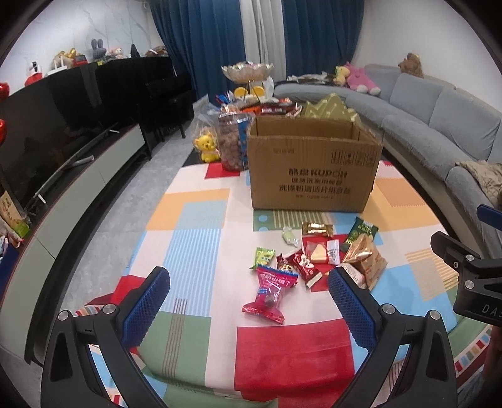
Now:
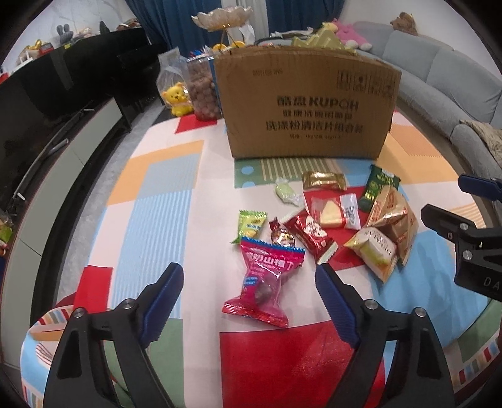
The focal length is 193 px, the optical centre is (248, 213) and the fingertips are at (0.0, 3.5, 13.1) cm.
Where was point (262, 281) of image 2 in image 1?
[270, 292]
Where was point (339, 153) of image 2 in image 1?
[332, 208]
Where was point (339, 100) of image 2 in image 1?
[332, 171]
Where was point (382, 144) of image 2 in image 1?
[366, 201]
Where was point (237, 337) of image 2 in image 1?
[250, 330]
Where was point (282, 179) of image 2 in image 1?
[287, 227]
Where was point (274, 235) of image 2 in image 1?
[279, 265]
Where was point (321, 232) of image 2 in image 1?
[310, 265]
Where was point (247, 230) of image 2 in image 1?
[261, 261]
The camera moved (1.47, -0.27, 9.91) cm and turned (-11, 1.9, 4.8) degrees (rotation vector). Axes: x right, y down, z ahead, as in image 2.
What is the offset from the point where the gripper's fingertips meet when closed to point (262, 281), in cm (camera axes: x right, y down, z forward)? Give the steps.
In image 1: (270, 292)
Lens distortion: too large to triangulate
Estimated depth ≈ 14.6 cm
Right of the camera ≈ 1.1 cm
Down from the camera ≈ 5.4 cm
Offset = (right, down, depth) - fingertips = (1.1, 5.4, 14.6) - (0.0, 3.5, 13.1) = (1.1, 1.9, 1.5) cm
Would closing now pinch that exact spot? no
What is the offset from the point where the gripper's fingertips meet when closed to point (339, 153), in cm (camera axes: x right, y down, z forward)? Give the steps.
In image 1: (332, 208)
Lens distortion: too large to triangulate
Estimated depth ≈ 25.0 cm
Right of the camera ≈ 13.3 cm
Down from the camera ≈ -8.7 cm
Offset = (right, down, depth) - fingertips = (13.3, -8.7, 25.0) - (0.0, 3.5, 13.1) = (13.3, -12.2, 11.9) cm
Would closing now pinch that exact spot? no
